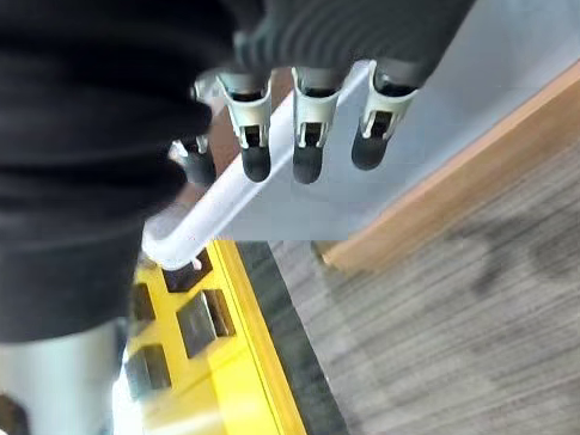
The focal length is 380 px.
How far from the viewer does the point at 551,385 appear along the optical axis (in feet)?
1.908

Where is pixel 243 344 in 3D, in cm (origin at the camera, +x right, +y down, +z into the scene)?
(-8.8, 23.9, 69.4)

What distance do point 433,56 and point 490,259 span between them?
2.045ft

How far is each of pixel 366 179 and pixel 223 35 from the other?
1.386ft

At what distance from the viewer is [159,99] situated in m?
0.062

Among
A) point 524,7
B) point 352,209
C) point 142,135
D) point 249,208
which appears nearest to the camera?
point 142,135

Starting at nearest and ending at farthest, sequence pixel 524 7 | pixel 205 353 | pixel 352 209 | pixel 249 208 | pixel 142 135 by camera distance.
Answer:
pixel 142 135 < pixel 524 7 < pixel 249 208 < pixel 352 209 < pixel 205 353

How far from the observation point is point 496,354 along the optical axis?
631 mm

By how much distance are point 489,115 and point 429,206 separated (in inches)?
6.38

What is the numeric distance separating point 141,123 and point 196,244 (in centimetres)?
33.4

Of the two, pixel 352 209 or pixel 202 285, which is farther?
pixel 202 285

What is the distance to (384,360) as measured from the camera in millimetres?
736

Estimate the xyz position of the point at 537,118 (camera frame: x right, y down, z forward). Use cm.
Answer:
(29.1, -11.6, 49.0)

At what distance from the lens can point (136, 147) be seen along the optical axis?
0.205 feet

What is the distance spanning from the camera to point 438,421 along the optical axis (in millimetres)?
663

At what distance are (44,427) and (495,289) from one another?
68.5 cm

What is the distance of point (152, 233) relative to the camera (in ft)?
1.330

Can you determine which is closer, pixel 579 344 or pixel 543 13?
pixel 543 13

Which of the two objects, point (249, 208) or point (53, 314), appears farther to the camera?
point (249, 208)

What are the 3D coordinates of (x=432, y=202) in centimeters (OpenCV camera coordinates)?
(20.5, -2.1, 57.9)

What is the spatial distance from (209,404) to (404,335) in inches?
15.60

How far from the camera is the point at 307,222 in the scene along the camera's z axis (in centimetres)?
50.5

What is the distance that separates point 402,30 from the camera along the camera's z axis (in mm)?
91
